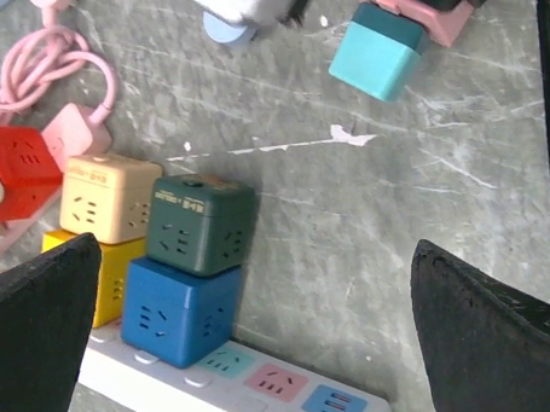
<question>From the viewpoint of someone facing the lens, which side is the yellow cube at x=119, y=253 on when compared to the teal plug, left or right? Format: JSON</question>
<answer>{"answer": "right"}</answer>
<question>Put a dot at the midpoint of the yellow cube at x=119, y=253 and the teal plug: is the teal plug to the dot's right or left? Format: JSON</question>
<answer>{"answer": "right"}</answer>
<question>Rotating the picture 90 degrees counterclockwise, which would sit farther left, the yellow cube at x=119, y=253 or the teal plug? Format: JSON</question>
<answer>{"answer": "the teal plug"}</answer>
